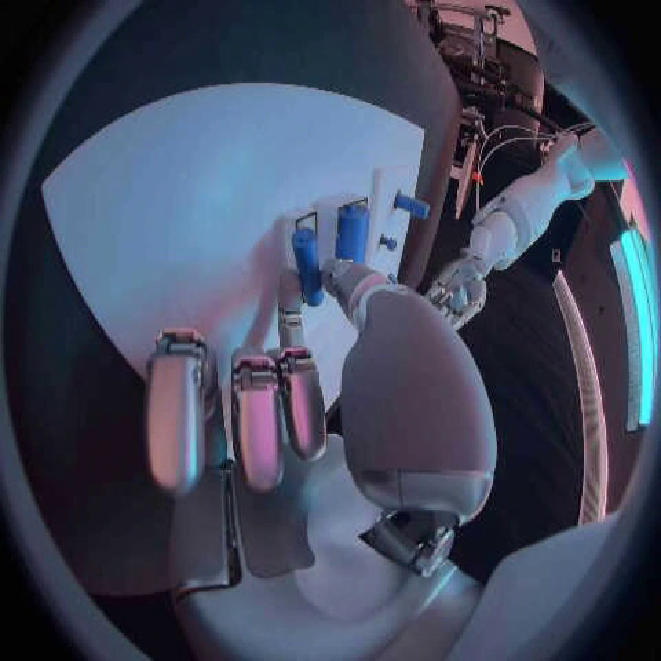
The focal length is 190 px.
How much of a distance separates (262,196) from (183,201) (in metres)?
0.046

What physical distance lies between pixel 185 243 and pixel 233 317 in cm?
5.2

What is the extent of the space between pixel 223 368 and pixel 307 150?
0.137 metres

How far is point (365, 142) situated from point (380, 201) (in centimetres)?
6.4

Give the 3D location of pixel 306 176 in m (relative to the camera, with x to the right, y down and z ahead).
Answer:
(-0.014, -0.087, 0.113)

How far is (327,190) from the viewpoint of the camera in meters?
0.132

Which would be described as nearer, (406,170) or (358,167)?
(358,167)

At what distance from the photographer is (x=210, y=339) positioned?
107 mm

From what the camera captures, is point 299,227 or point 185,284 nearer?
point 185,284

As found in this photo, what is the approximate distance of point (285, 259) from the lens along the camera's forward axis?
0.434ft

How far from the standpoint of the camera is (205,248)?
8.5 centimetres

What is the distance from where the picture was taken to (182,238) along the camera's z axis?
73 millimetres

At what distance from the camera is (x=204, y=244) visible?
8.3 cm

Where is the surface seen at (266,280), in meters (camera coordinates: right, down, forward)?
(-0.043, -0.030, 0.127)

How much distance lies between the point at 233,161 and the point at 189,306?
68 millimetres

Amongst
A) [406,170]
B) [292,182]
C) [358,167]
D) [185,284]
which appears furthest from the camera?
[406,170]

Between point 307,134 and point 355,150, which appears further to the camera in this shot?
point 355,150

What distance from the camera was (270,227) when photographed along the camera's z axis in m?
0.111

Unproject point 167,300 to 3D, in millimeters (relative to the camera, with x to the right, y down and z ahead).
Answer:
(-86, -13, 78)

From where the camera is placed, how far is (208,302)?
0.098 metres

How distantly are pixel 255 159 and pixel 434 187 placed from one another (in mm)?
478

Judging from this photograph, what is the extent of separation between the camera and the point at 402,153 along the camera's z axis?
0.621 ft

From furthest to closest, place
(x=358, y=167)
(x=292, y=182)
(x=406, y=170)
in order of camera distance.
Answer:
(x=406, y=170) > (x=358, y=167) > (x=292, y=182)
